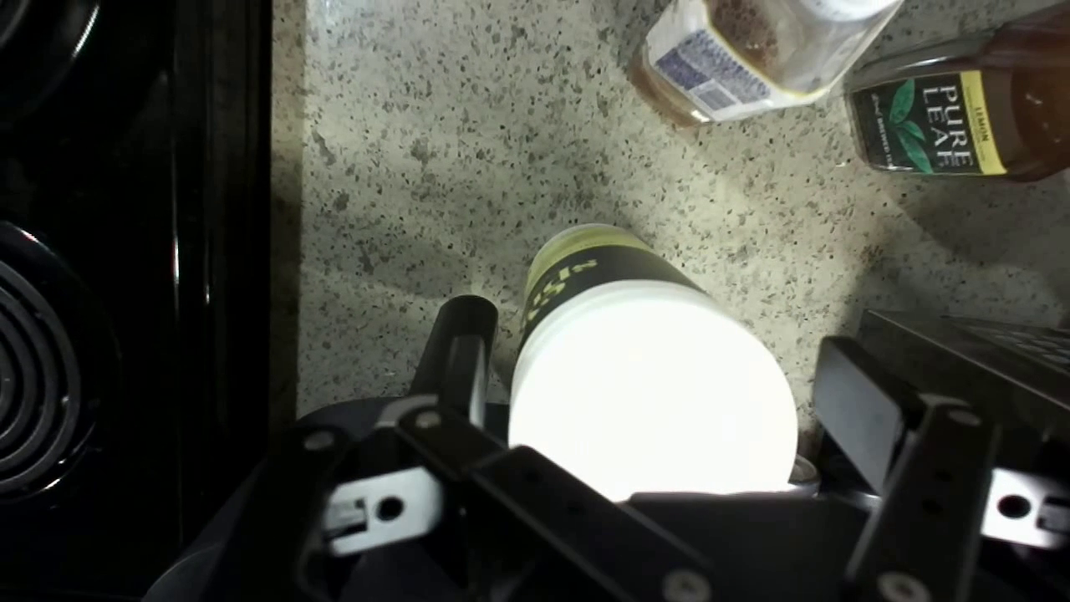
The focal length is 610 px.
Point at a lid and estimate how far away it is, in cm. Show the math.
Position in the image: (661, 394)
Edge pixels: (512, 398), (786, 380)
Apparent span = √((786 - 512)² + (398 - 380)²) = 275 px
Physical span ≈ 8.0 cm
Depth = focal length · physical span / apparent span = 610 · 8.0 / 275 = 17.7 cm
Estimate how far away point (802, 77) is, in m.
0.19
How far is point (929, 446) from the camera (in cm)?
10.2
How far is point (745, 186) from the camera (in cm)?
36.6
